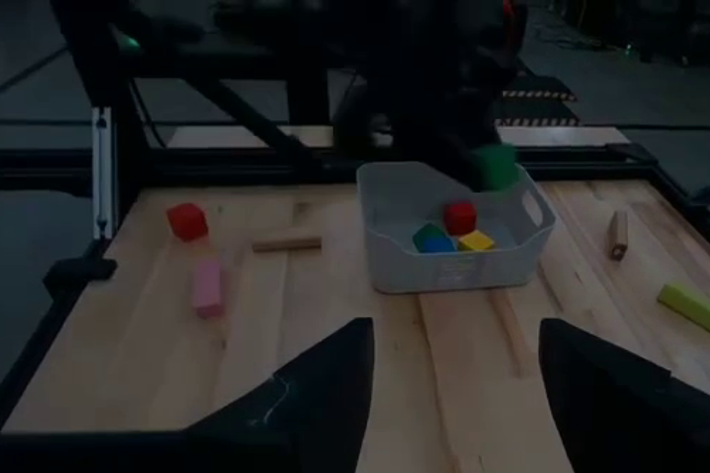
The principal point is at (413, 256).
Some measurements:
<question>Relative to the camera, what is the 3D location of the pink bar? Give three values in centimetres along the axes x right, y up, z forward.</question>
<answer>[-21.2, -1.4, 46.9]</answer>
